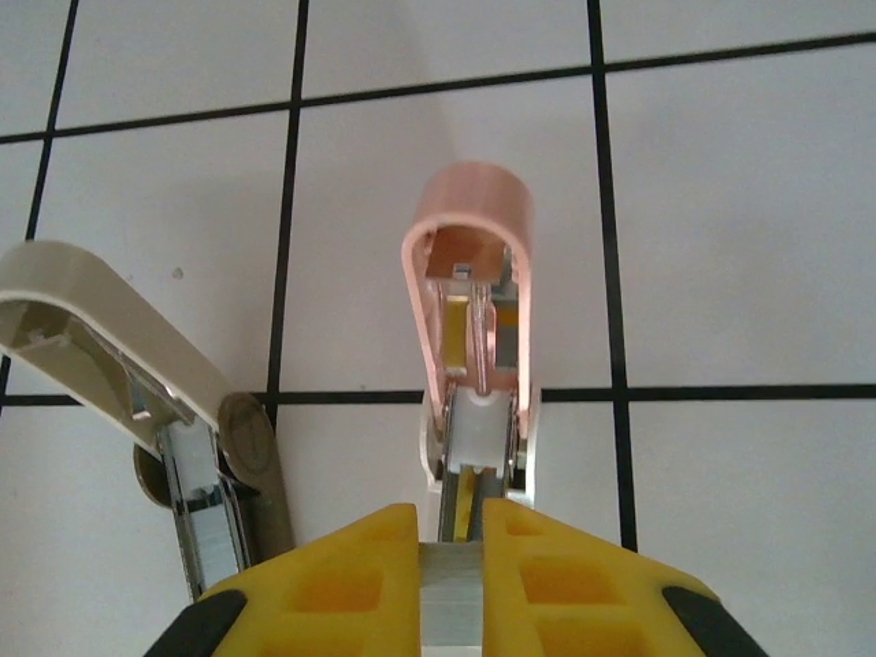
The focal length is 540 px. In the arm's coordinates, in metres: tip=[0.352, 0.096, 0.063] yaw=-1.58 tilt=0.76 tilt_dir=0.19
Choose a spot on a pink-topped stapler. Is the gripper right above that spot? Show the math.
Pink-topped stapler: at (474, 260)
Going straight down, the gripper lands at: (449, 533)
Gap right in the image: about 0.008 m
Gap up in the image: about 0.044 m
Image right, in the arm's axes = (cos(yaw), sin(yaw)) = (cos(-1.58), sin(-1.58)) = (-0.009, -1.000)
Image up, in the arm's axes = (-sin(yaw), cos(yaw)) = (1.000, -0.009)
Move = gap right * image right + gap up * image up = 0.008 * (-0.009, -1.000) + 0.044 * (1.000, -0.009) = (0.044, -0.008) m
Target = tip + move = (0.352, 0.096) + (0.044, -0.008) = (0.396, 0.088) m
Length of the move = sqrt(0.044^2 + (-0.008)^2) = 0.045 m
Lined up (within 0.02 m)? 0.045 >= 0.02, so no
